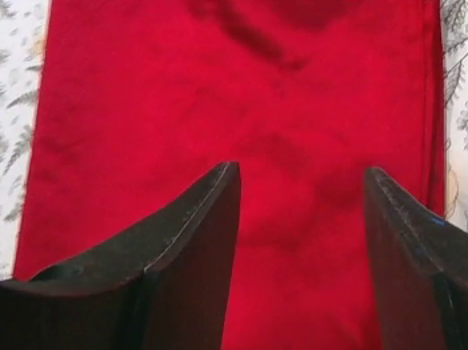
Looking at the image, how far left or right of the fingertips is the cloth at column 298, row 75?
Answer:
2 mm to the left
Ignoring left-right and up-down, how far ahead of the fingers along the tool axis is the cloth?
Answer:
95 mm
